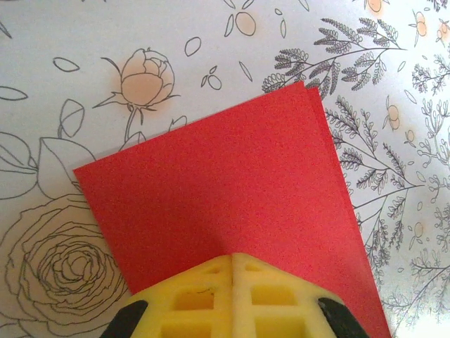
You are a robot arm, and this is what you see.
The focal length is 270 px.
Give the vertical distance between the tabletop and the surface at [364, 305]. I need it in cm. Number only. 0.0
